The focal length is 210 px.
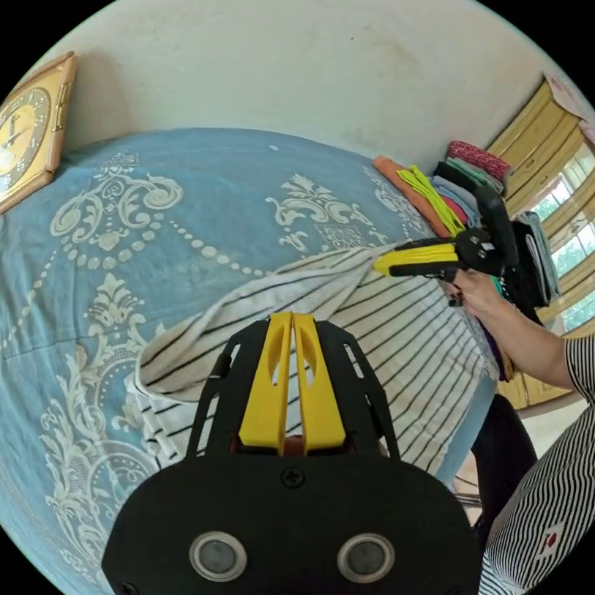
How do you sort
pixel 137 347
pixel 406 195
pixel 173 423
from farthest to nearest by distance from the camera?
pixel 406 195 > pixel 137 347 > pixel 173 423

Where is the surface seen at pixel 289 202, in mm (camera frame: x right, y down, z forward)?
(-17, -216, 442)

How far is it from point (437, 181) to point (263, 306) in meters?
1.43

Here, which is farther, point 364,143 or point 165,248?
point 364,143

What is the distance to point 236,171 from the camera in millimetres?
433

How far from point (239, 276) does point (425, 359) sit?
1.226 ft

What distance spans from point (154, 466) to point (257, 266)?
31.3 cm

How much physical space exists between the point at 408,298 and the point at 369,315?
0.14m

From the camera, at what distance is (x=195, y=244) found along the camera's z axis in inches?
11.93

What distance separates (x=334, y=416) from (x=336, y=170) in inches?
30.39

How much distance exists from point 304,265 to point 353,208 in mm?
317

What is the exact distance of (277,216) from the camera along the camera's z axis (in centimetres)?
40.4

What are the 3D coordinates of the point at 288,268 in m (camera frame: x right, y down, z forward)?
(-0.014, -0.048, 0.332)

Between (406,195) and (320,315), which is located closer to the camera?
(320,315)

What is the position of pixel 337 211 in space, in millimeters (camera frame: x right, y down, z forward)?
(101, -223, 501)

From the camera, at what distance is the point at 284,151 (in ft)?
1.87

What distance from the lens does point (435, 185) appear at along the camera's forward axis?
1049mm

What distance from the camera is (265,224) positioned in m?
0.38

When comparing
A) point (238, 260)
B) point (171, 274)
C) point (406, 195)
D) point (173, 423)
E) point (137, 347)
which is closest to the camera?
point (173, 423)

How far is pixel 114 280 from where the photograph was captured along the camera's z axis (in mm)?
224

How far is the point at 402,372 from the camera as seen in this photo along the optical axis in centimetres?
30.7

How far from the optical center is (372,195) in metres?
0.66
